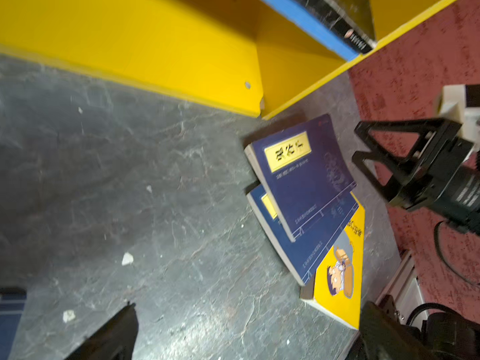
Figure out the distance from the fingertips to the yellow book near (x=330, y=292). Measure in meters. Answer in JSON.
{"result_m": 0.284}
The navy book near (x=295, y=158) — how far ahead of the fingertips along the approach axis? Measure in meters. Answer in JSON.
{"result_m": 0.246}
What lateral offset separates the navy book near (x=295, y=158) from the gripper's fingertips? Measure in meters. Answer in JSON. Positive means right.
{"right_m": 0.070}
